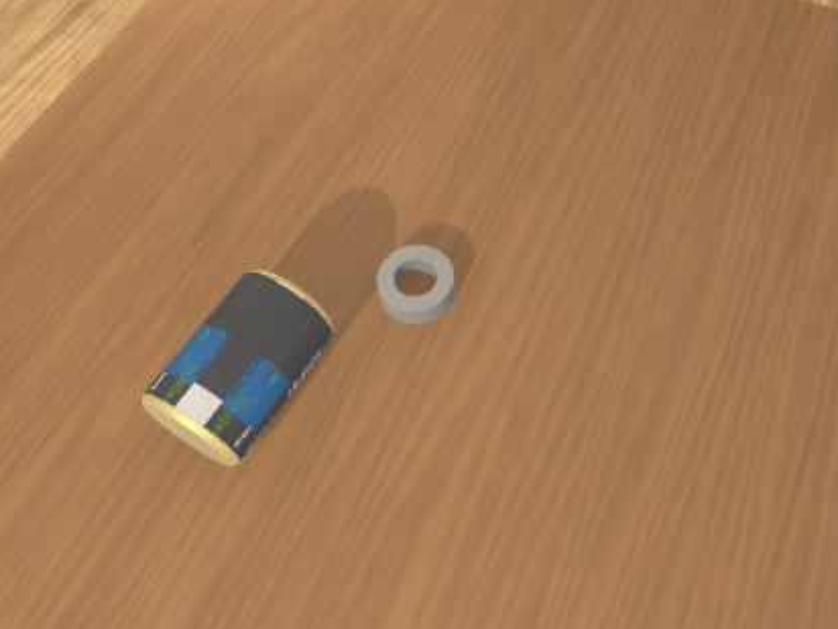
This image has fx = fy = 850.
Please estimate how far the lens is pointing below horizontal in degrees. 60 deg.
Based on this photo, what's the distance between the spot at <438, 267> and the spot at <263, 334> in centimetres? 14.0 cm.
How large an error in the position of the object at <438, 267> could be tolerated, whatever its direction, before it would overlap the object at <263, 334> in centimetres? 4.3 cm.
